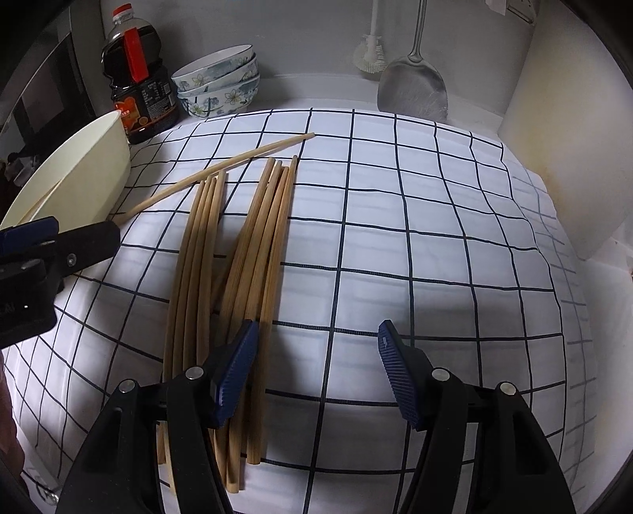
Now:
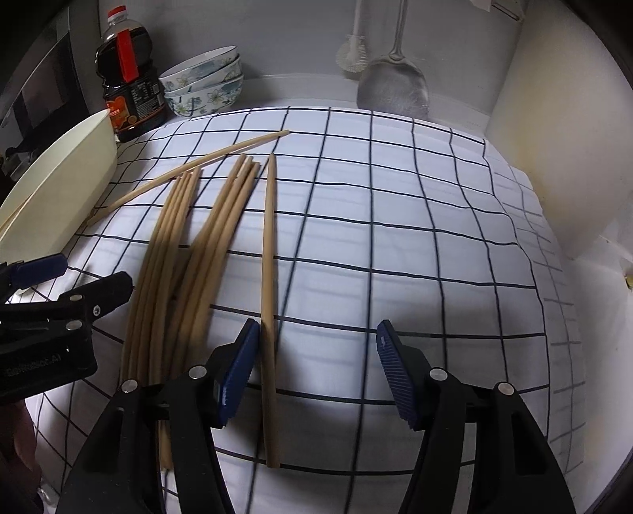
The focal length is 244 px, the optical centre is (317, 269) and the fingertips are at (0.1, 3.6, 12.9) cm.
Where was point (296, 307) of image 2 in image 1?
[345, 318]
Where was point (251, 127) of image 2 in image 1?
[274, 129]
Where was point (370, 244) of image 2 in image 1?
[407, 252]
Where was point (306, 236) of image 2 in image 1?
[345, 245]
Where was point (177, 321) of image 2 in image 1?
[222, 336]
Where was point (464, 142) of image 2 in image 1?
[483, 146]
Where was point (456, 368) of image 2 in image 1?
[488, 369]
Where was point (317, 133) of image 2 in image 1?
[343, 136]
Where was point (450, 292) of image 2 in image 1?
[481, 297]
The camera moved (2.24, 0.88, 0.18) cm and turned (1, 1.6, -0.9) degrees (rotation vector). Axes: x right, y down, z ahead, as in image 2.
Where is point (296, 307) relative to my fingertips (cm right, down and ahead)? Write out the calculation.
In image 1: (345, 318)
Lens distortion: small
With the camera's turn undone = (345, 318) rotated by (-1, -1.6, 0.9) degrees = (337, 323)
Disparity in x = 337 - 296 = 41 px
Pixels from centre = 337 - 317 = 20 px
Depth = (focal length * move right - pixels from centre * move ahead) / disparity = (244 * 2.24 - 20 * 0.18) / 41 = (546.56 - 3.6) / 41 = 542.96 / 41 = 13.2 cm
Right of the camera = (x - centre x) * depth / focal length = (296 - 317) * 13.2 / 244 = -1.1 cm
Down from the camera = (y - centre y) * depth / focal length = (307 - 269) * 13.2 / 244 = 2.1 cm
Offset = (right, down, depth) - fingertips = (-1.1, 2.1, 13.2) - (0.1, 3.6, 12.9) = (-1.2, -1.5, 0.3) cm
Would the fingertips close on that exact spot? maybe
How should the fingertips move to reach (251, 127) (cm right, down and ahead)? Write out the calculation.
In image 1: (274, 129)
Lens distortion: too large to triangulate
Estimated depth ≈ 22.9 cm
Right of the camera ≈ -7.3 cm
Down from the camera ≈ -15.8 cm
Offset = (right, down, depth) - fingertips = (-7.3, -15.8, 22.9) - (0.1, 3.6, 12.9) = (-7.4, -19.4, 10.0) cm
Would the fingertips close on that exact spot? no
